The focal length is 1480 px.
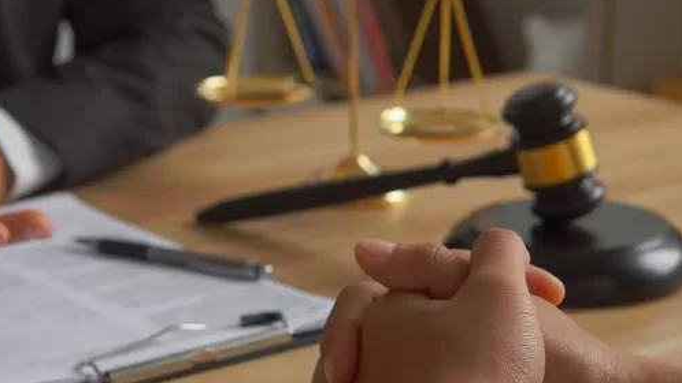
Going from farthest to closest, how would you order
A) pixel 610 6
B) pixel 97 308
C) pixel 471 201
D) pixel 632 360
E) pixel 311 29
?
pixel 311 29
pixel 610 6
pixel 471 201
pixel 97 308
pixel 632 360

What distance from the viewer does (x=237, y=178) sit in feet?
4.31

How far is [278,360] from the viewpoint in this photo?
2.95ft

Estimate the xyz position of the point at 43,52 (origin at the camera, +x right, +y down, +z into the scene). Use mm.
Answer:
(-352, -165, 1731)

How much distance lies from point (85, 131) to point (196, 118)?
0.56 feet

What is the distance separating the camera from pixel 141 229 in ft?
3.81

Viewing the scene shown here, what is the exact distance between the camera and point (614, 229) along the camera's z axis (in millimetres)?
1049

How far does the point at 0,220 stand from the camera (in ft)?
3.26

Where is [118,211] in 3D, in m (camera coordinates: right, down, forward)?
(-0.19, 0.02, 1.22)

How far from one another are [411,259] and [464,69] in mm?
2254

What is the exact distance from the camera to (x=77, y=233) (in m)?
1.14

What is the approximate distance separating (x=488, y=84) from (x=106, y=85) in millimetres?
490

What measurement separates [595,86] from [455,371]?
104 cm

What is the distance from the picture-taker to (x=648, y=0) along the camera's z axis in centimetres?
265

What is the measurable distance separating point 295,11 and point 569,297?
2.18 m

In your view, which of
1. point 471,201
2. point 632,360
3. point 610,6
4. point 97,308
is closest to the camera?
point 632,360

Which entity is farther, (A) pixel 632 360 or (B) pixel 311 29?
(B) pixel 311 29

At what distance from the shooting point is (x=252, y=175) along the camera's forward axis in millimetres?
1322

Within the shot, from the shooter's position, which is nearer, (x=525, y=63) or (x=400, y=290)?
(x=400, y=290)

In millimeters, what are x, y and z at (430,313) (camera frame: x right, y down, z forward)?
(44, 60, 730)

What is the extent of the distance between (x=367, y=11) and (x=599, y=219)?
6.53 feet

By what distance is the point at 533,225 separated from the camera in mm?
1063

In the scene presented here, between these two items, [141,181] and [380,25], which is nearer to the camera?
[141,181]
